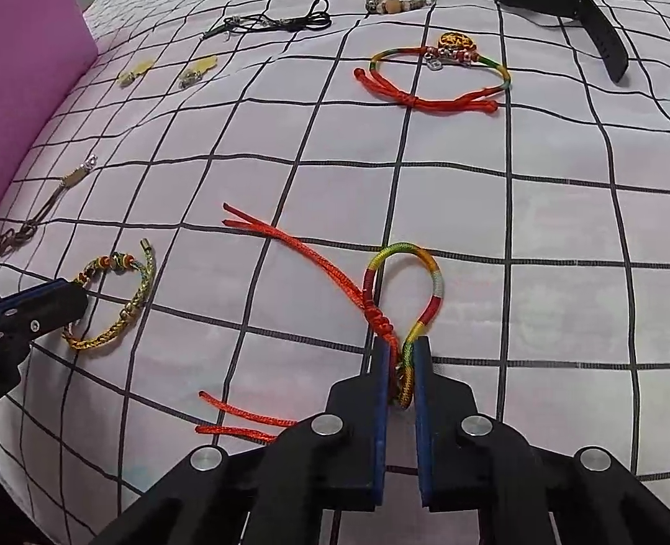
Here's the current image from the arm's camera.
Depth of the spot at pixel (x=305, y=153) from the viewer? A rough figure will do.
7 in or so.
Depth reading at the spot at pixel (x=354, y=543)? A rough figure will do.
The camera is 4 in from the spot at pixel (x=354, y=543).
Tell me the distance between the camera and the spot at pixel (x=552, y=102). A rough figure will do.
The depth is 6 in.
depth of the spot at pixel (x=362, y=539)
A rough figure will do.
Approximately 4 in.
